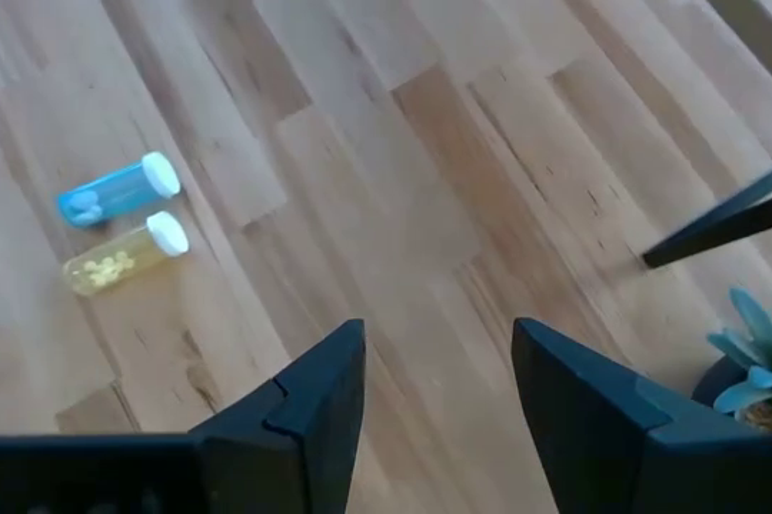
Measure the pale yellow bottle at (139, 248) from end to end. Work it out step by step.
Physical span ~ 7.6 cm
Edges: (70, 283), (182, 227)
Span in pixels = sqrt((182 - 70)**2 + (283 - 227)**2) = 125 px
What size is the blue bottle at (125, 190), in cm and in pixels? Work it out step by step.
Physical span ~ 6.6 cm
Edges: (66, 218), (173, 169)
Span in pixels = sqrt((173 - 66)**2 + (218 - 169)**2) = 118 px
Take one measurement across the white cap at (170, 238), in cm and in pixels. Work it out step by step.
Physical span ~ 2.6 cm
Edges: (156, 212), (179, 253)
Span in pixels = sqrt((179 - 156)**2 + (253 - 212)**2) = 47 px
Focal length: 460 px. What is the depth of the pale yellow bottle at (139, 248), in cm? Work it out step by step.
Depth = focal length * physical span / span in pixels = 460 * 7.6 / 125 = 28.0 cm
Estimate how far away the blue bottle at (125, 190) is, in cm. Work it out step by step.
Depth = focal length * physical span / span in pixels = 460 * 6.6 / 118 = 25.7 cm
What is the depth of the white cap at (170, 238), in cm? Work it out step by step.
Depth = focal length * physical span / span in pixels = 460 * 2.6 / 47 = 25.4 cm
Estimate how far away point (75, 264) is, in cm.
27.4
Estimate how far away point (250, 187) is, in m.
0.285
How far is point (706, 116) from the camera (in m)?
0.293
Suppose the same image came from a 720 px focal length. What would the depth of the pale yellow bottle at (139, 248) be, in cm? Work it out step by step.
Depth = focal length * physical span / span in pixels = 720 * 7.6 / 125 = 43.8 cm
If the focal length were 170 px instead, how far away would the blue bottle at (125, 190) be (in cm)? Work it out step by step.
Depth = focal length * physical span / span in pixels = 170 * 6.6 / 118 = 9.5 cm
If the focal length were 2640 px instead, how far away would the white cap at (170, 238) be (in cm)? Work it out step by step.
Depth = focal length * physical span / span in pixels = 2640 * 2.6 / 47 = 146.0 cm
